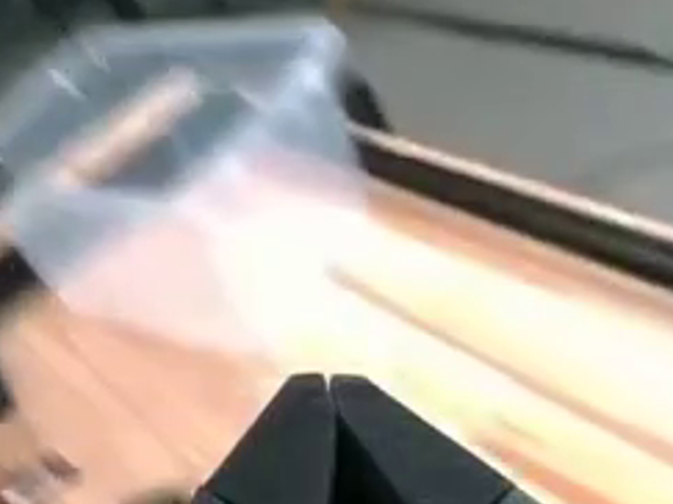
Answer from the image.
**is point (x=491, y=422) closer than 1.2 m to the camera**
Yes

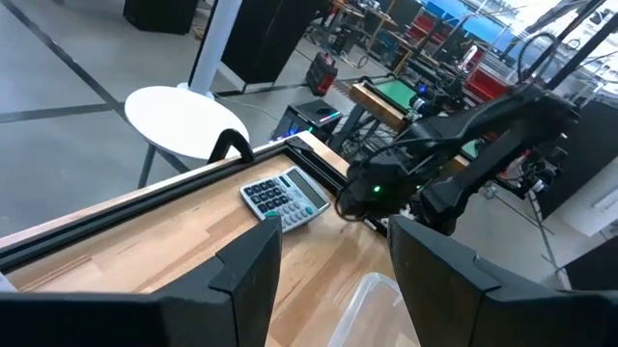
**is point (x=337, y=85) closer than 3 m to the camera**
No

